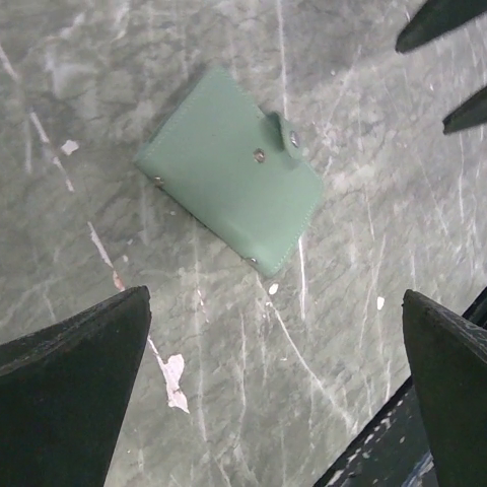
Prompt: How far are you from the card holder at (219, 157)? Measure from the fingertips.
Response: about 0.121 meters

